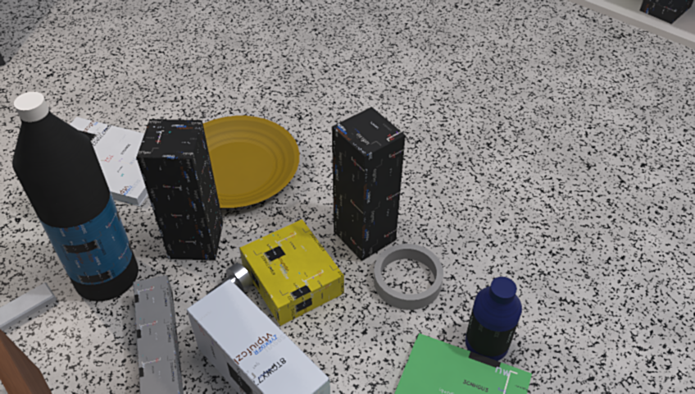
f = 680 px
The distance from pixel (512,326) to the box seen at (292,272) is 0.29 metres.
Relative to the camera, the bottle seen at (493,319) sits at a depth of 0.79 metres.
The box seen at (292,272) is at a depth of 0.89 metres.
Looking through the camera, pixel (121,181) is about 1.03 metres away.
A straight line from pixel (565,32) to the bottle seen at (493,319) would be 0.76 metres long.
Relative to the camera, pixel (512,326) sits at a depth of 0.80 metres.
